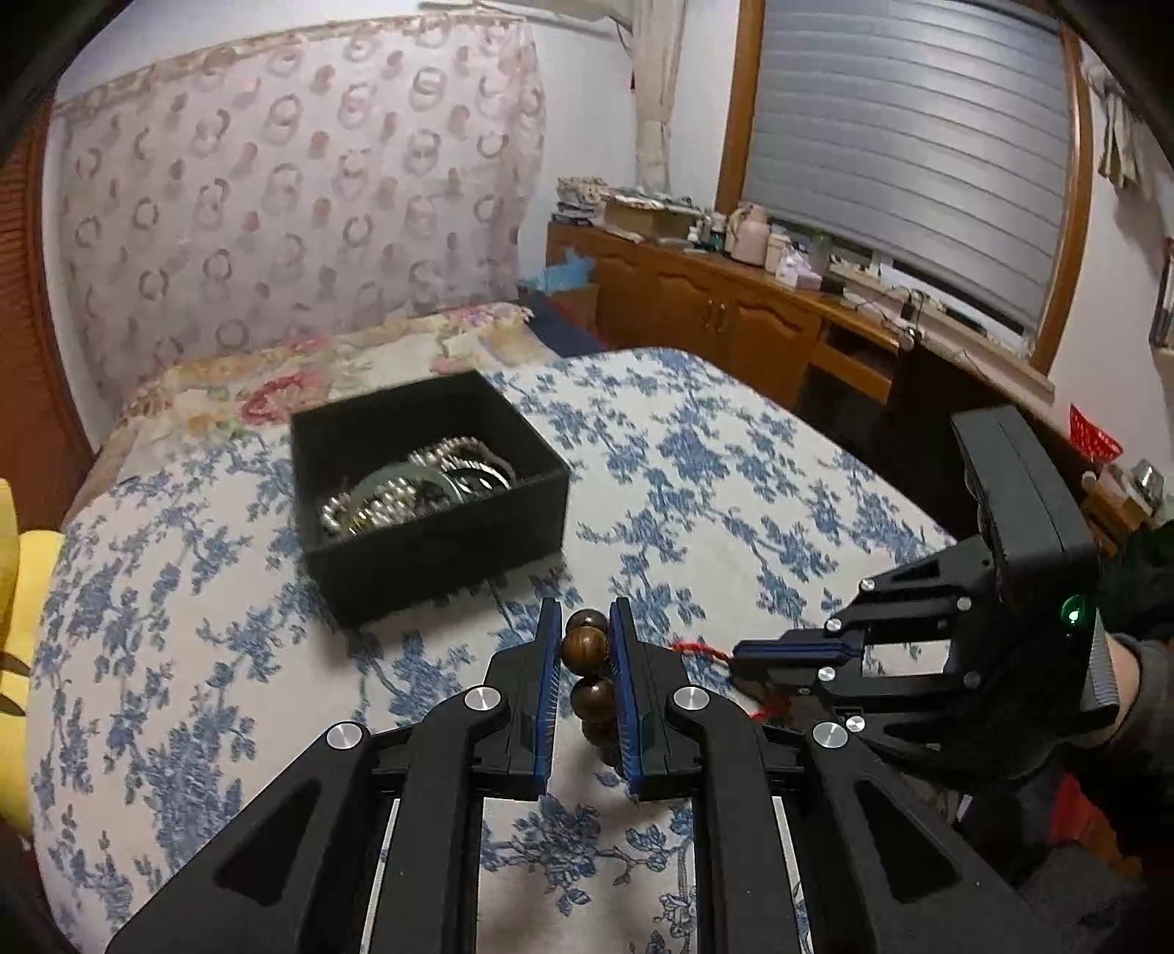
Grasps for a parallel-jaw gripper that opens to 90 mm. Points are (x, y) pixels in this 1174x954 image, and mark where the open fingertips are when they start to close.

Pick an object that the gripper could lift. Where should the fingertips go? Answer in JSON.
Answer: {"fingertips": [[482, 484], [580, 473]]}

